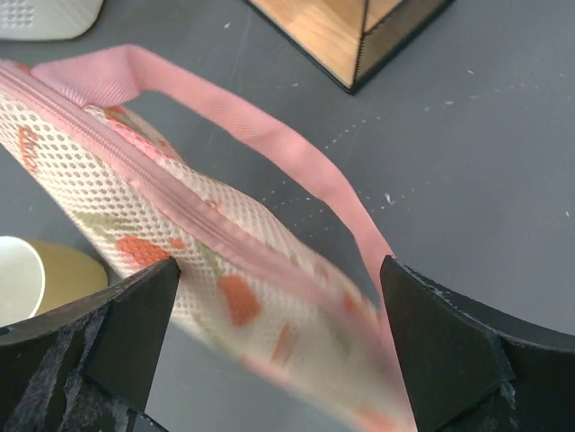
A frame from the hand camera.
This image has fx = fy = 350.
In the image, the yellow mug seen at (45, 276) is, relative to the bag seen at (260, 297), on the left.
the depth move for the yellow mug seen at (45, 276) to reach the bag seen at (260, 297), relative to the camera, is closer
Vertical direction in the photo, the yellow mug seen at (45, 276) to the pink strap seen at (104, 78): up.
